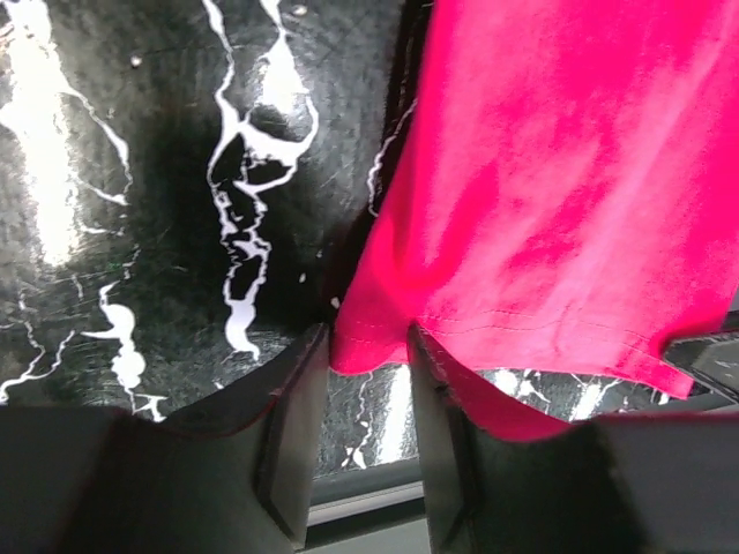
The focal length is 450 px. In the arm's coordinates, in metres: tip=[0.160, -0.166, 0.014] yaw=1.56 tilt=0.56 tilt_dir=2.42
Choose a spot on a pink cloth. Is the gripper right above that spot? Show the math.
Pink cloth: pixel (555, 231)
Where the gripper would land: (365, 339)
Error right in the image ≈ 0.066 m
Error up in the image ≈ 0.033 m
Image right, in the arm's axes = (cos(yaw), sin(yaw)) = (cos(1.56), sin(1.56)) = (0.011, 1.000)
Image up, in the arm's axes = (-sin(yaw), cos(yaw)) = (-1.000, 0.011)
Move = error right × image right + error up × image up = 0.066 × (0.011, 1.000) + 0.033 × (-1.000, 0.011) = (-0.032, 0.066) m
Goal = tip + move = (0.160, -0.166) + (-0.032, 0.066) = (0.128, -0.100) m
Length of the move = √((-0.032)² + 0.066²) = 0.073 m
Lined up (within 0.02 m)? 0.073 ≥ 0.02, so no
